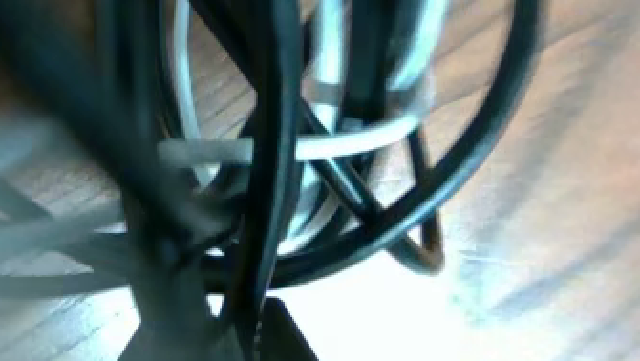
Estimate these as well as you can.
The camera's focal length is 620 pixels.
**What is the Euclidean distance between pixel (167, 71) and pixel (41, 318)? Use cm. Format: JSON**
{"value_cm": 7.1}

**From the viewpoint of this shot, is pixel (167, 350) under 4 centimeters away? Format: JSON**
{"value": false}

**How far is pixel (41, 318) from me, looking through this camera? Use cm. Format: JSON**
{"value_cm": 15.5}

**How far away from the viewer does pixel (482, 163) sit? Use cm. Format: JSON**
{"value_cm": 18.0}

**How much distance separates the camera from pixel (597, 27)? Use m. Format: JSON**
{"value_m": 0.189}

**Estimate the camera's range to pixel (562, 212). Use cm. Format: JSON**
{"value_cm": 19.8}

